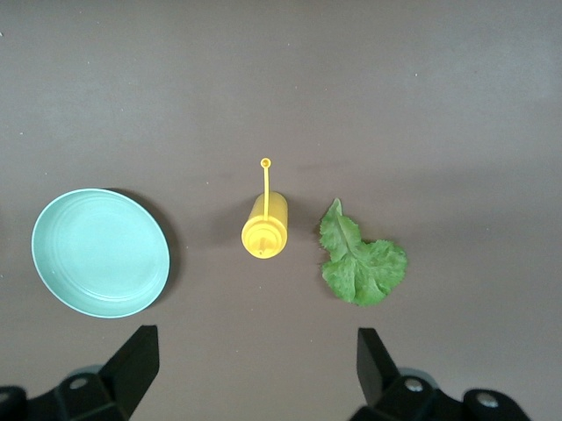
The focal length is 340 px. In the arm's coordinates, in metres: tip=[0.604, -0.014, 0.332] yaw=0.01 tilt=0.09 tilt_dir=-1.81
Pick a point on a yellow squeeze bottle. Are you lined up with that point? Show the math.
Yellow squeeze bottle: pixel (264, 231)
Going straight down, the gripper lands at: (274, 234)
Gap right in the image ≈ -0.010 m
Gap up in the image ≈ 0.003 m
Image right, in the arm's axes = (cos(yaw), sin(yaw)) = (cos(0.01), sin(0.01)) = (1.000, 0.010)
Image up, in the arm's axes = (-sin(yaw), cos(yaw)) = (-0.010, 1.000)
Move = gap right × image right + gap up × image up = -0.010 × (1.000, 0.010) + 0.003 × (-0.010, 1.000) = (-0.010, 0.003) m
Target = tip + move = (0.604, -0.014) + (-0.010, 0.003) = (0.594, -0.011) m
Length of the move = √((-0.010)² + 0.003²) = 0.010 m
Lined up (within 0.02 m)? 0.010 < 0.02, so yes
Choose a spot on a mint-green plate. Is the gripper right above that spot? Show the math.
Mint-green plate: pixel (100, 252)
Going straight down, the gripper lands at: (274, 234)
Gap right in the image ≈ -0.266 m
Gap up in the image ≈ -0.067 m
Image right, in the arm's axes = (cos(yaw), sin(yaw)) = (cos(0.01), sin(0.01)) = (1.000, 0.010)
Image up, in the arm's axes = (-sin(yaw), cos(yaw)) = (-0.010, 1.000)
Move = gap right × image right + gap up × image up = -0.266 × (1.000, 0.010) + (-0.067) × (-0.010, 1.000) = (-0.265, -0.070) m
Target = tip + move = (0.604, -0.014) + (-0.265, -0.070) = (0.339, -0.084) m
Length of the move = √((-0.265)² + (-0.070)²) = 0.274 m
Lined up (within 0.02 m)? 0.274 ≥ 0.02, so no
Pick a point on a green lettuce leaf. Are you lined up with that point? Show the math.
Green lettuce leaf: pixel (362, 272)
Going straight down, the gripper lands at: (274, 234)
Gap right in the image ≈ 0.122 m
Gap up in the image ≈ -0.098 m
Image right, in the arm's axes = (cos(yaw), sin(yaw)) = (cos(0.01), sin(0.01)) = (1.000, 0.010)
Image up, in the arm's axes = (-sin(yaw), cos(yaw)) = (-0.010, 1.000)
Move = gap right × image right + gap up × image up = 0.122 × (1.000, 0.010) + (-0.098) × (-0.010, 1.000) = (0.123, -0.097) m
Target = tip + move = (0.604, -0.014) + (0.123, -0.097) = (0.727, -0.111) m
Length of the move = √(0.123² + (-0.097)²) = 0.157 m
Lined up (within 0.02 m)? 0.157 ≥ 0.02, so no
